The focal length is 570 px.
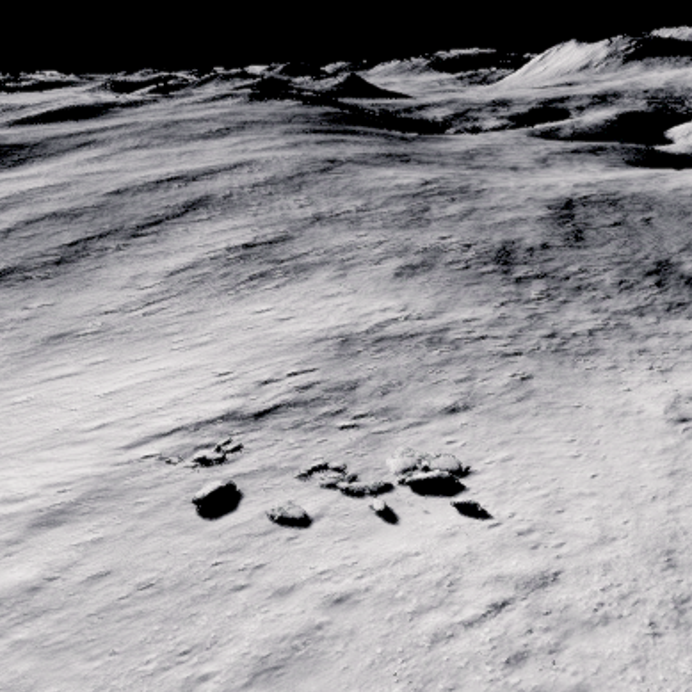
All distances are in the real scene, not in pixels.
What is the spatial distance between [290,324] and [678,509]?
935 inches

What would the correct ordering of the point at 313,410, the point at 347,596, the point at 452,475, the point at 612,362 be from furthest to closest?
the point at 612,362 > the point at 313,410 > the point at 452,475 > the point at 347,596

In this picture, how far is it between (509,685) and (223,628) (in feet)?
16.7

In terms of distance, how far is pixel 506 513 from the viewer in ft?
44.5

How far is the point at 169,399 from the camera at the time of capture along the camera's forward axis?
968 inches

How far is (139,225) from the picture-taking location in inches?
2614

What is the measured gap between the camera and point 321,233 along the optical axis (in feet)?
179

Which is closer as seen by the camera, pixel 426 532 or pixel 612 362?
pixel 426 532

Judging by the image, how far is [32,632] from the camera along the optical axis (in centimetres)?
1117

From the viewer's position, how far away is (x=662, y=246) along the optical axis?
43349mm

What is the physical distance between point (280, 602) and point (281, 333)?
2155 cm

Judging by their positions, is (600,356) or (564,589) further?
(600,356)

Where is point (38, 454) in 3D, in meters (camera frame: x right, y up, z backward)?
(-10.02, -3.57, -20.38)

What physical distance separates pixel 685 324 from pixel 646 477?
20191 mm

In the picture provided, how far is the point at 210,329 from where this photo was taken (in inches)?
1379

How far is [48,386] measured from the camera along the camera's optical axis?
29260 millimetres

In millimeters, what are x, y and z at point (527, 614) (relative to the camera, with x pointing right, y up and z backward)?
(3269, -4794, -9896)

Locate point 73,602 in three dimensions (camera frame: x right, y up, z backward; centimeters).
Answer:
(-520, -497, -1192)

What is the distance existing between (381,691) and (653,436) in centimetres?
1311

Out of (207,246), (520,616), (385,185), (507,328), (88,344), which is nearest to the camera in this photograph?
(520,616)

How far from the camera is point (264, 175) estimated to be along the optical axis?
268ft

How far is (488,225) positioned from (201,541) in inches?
1738

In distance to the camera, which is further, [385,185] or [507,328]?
[385,185]
